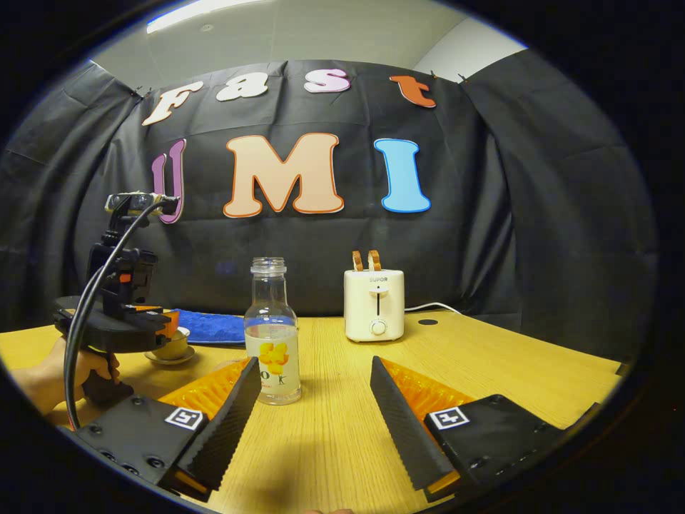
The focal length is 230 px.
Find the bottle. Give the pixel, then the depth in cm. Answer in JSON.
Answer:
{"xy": [272, 343], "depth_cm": 20.9}

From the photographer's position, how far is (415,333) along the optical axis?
0.493 m

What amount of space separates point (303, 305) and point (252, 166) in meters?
0.543

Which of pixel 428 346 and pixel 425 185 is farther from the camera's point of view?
pixel 425 185

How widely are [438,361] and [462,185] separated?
676 millimetres

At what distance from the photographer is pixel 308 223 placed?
0.671 m

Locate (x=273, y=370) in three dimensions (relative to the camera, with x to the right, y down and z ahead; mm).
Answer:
(-71, 140, 208)

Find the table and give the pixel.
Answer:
[503,371]

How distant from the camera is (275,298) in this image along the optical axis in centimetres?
23.2

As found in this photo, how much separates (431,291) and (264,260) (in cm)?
61.2

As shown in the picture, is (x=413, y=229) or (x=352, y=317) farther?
(x=413, y=229)

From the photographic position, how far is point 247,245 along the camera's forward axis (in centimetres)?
66.0

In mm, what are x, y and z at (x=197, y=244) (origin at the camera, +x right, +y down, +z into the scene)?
(-475, -50, 635)

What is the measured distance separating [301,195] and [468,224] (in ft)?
1.901

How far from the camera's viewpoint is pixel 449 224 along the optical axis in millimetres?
698

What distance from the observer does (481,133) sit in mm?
721

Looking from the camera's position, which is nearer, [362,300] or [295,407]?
[295,407]

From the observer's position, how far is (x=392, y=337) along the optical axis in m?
0.441

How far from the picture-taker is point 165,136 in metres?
0.603

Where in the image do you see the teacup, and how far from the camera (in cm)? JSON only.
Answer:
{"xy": [174, 348], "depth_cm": 25.4}
